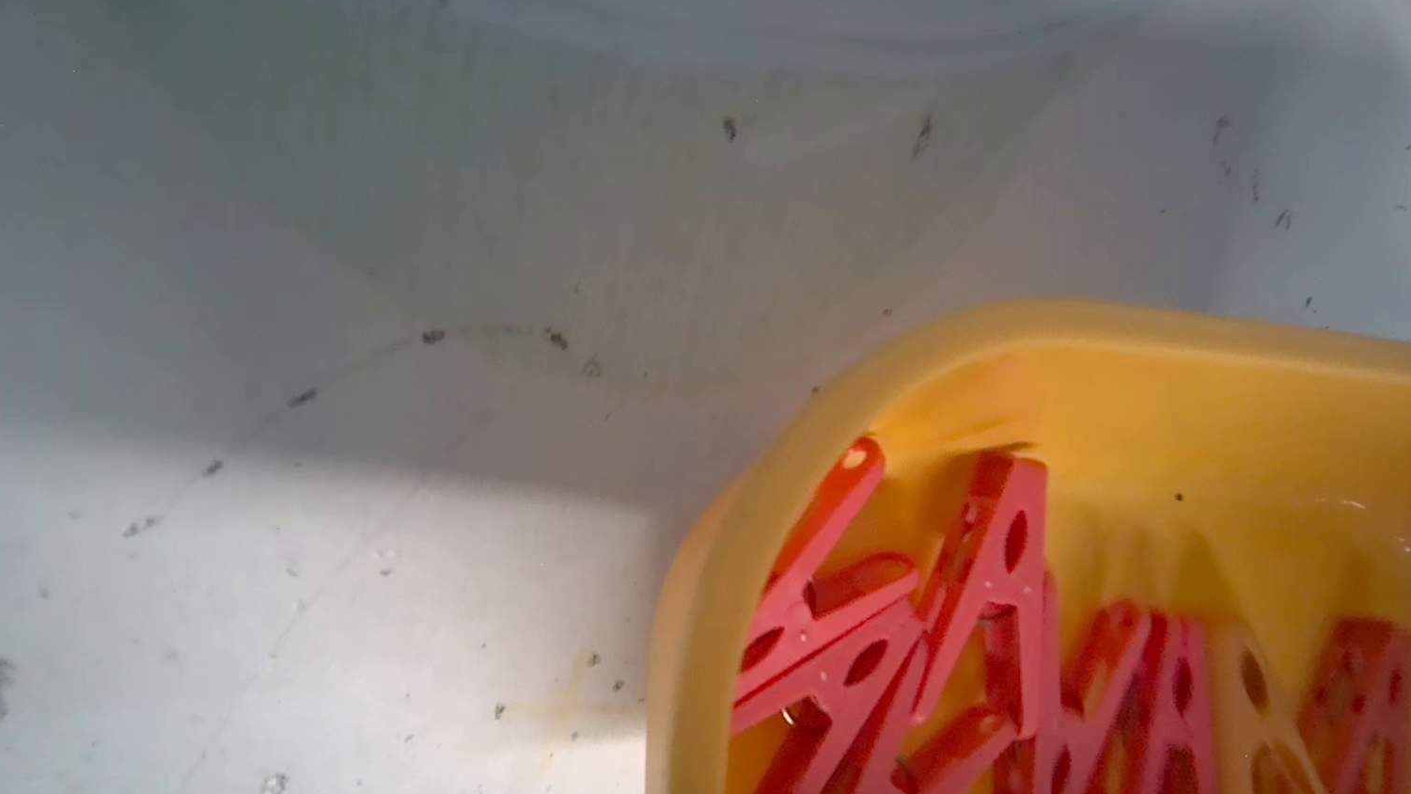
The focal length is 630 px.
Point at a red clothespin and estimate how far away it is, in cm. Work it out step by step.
Pixel: (1358, 706)
Edges: (1301, 734), (1409, 739)
Size in the image = √((1409 − 1301)² + (739 − 734)²) = 108 px
True size ≈ 2.8 cm
Distance = focal length × true size / size in the image = 630 × 2.8 / 108 = 16.3 cm
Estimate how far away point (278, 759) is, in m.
0.13
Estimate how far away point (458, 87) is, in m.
0.10
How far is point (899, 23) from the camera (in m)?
0.12
